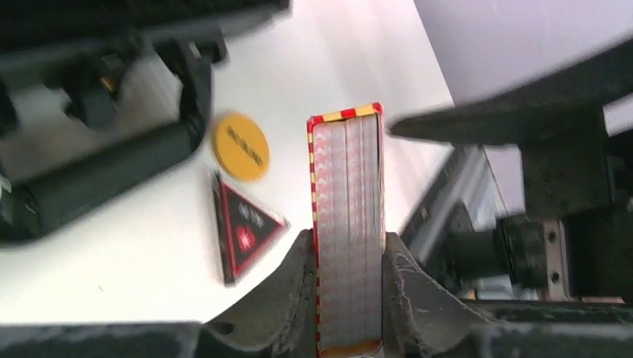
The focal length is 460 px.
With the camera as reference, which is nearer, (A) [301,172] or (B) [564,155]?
(B) [564,155]

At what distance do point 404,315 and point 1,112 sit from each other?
0.160 meters

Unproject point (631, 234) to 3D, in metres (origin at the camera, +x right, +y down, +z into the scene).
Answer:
(0.127, 0.022, 0.171)

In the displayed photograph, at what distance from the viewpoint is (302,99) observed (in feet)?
1.285

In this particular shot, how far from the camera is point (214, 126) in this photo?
0.304 meters

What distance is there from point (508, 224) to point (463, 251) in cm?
6.5

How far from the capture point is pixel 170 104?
281 millimetres

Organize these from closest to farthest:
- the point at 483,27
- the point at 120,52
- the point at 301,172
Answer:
the point at 120,52 → the point at 301,172 → the point at 483,27

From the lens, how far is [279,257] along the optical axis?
1.053 ft

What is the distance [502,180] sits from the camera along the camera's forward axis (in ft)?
2.606

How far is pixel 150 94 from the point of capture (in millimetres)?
272

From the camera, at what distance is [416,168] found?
0.548 metres

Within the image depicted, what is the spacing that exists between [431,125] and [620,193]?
0.088 m

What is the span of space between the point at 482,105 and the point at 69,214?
18.3 centimetres

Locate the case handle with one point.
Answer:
[107,168]

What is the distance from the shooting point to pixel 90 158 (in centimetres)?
21.5

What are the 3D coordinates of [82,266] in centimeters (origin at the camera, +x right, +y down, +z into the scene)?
(-10.7, 4.0, 21.8)

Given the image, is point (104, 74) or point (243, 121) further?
point (243, 121)
